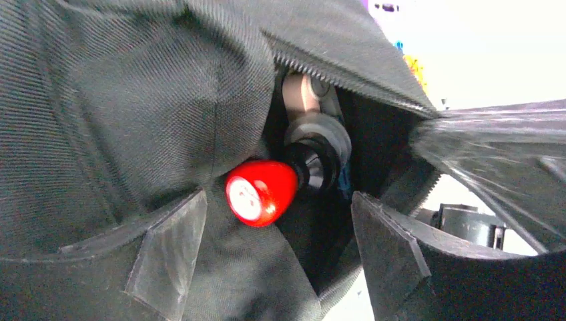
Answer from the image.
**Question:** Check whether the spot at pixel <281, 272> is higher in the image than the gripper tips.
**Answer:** Nope.

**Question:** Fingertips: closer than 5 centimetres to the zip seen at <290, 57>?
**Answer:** Nope.

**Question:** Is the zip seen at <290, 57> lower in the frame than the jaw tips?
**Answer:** Nope.

